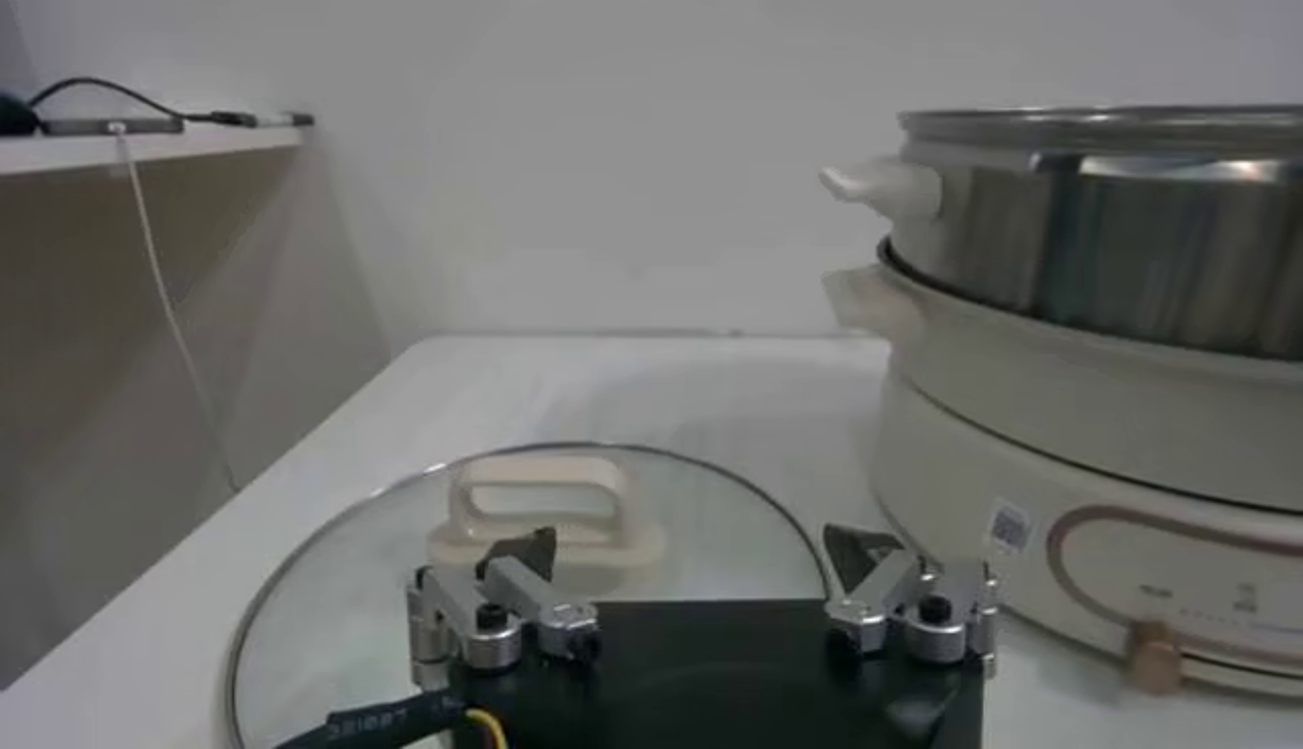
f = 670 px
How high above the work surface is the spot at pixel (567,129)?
7.9 inches.
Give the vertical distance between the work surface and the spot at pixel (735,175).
6.2 inches.
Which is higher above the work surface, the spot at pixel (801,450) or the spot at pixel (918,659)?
The spot at pixel (918,659).
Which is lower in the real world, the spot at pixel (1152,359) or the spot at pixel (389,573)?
The spot at pixel (389,573).
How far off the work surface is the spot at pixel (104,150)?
8.1 inches.
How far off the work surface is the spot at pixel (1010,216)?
7.3 inches.
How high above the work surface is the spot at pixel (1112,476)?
3.6 inches.
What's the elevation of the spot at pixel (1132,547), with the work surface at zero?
2.6 inches.
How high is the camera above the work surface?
9.2 inches.
